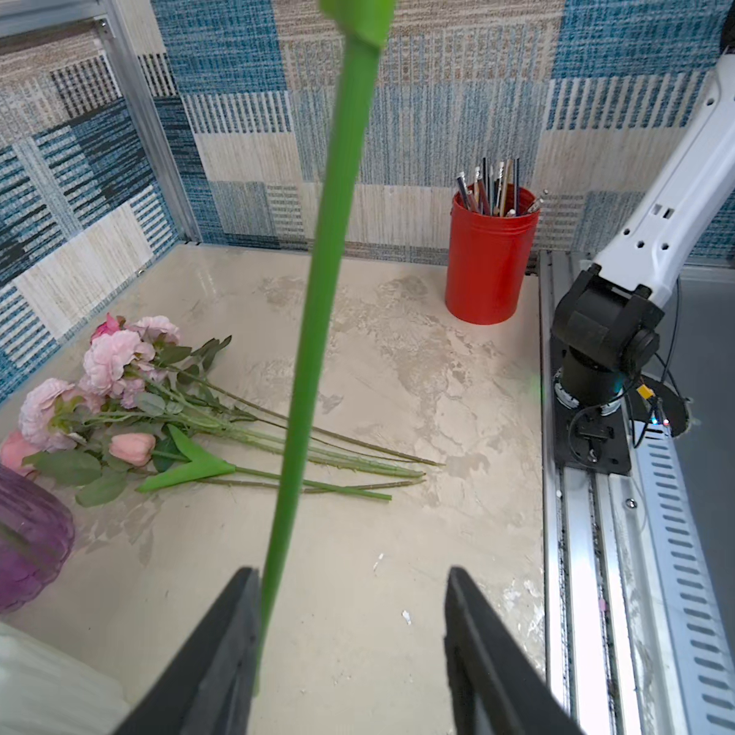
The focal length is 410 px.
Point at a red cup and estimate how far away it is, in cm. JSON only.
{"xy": [490, 243], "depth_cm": 51.9}
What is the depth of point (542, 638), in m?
0.332
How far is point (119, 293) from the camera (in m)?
0.784
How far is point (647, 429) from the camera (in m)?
0.455
